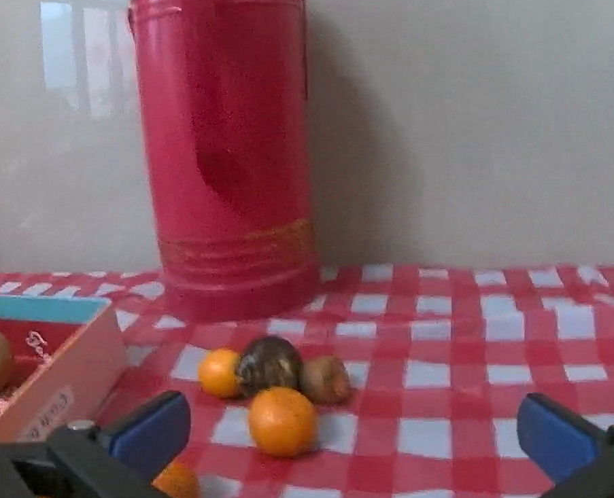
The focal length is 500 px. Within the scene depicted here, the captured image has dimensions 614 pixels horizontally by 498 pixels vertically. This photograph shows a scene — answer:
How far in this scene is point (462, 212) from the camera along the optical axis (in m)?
0.51

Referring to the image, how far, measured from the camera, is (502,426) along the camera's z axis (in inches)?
10.58

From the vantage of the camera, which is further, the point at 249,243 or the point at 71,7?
the point at 71,7

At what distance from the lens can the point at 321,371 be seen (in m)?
0.30

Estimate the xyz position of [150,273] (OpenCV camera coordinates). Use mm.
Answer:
(-176, 26, 550)

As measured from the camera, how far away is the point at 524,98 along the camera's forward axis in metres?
0.46

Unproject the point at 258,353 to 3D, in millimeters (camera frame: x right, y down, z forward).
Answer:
(-30, 64, 308)

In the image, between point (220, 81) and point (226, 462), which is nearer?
point (226, 462)

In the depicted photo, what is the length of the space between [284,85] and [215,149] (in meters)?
0.08

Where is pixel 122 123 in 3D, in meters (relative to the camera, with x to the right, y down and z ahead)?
(-0.221, -0.150, 0.563)

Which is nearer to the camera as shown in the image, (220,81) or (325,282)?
(220,81)

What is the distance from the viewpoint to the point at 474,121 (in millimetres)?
477

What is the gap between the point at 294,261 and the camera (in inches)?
17.11

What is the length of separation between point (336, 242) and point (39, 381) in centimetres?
35.4

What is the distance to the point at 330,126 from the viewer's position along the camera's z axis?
51.1cm

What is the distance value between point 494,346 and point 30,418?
31.4 cm

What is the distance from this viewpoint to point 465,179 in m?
0.50

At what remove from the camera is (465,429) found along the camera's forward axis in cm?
27.1

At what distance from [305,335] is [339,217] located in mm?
186

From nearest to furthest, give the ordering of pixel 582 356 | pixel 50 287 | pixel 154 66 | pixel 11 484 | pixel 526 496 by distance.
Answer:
pixel 11 484 → pixel 526 496 → pixel 582 356 → pixel 154 66 → pixel 50 287

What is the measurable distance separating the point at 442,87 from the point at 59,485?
48.0 cm

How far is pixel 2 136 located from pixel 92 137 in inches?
6.64

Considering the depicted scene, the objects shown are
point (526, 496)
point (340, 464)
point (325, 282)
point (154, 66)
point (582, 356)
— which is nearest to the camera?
point (526, 496)
